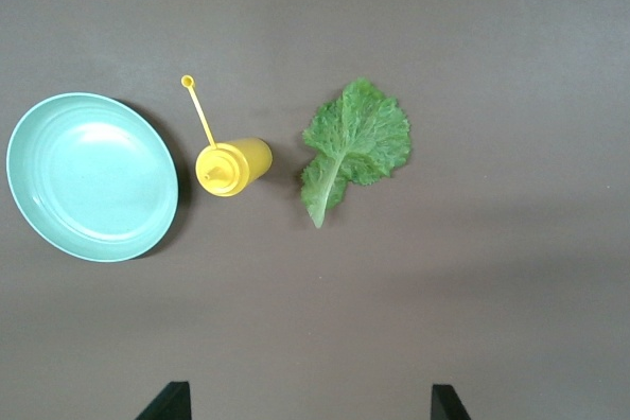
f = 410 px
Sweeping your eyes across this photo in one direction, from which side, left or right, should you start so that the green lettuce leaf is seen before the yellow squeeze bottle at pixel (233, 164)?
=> right
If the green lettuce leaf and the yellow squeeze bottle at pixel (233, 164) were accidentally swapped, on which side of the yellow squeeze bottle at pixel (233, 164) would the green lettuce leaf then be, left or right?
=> left
